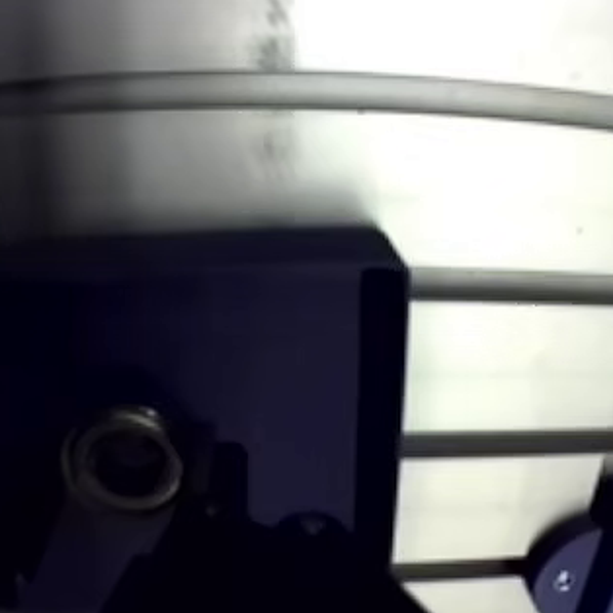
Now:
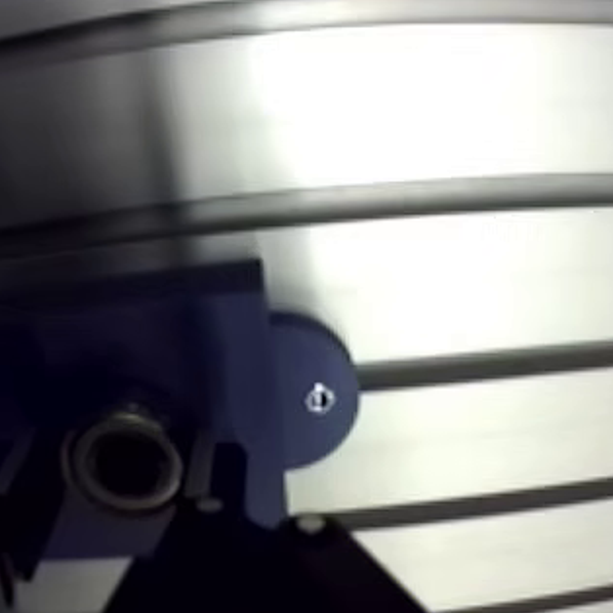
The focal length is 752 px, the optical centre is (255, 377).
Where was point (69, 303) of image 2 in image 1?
out of view
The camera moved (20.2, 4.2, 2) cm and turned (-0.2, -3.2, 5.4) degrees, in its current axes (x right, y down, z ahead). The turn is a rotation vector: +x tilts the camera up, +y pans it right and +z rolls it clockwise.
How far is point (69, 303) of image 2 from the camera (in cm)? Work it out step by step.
Same point in image 1: out of view, so can't triangulate
Estimated depth ≈ 17.8 cm
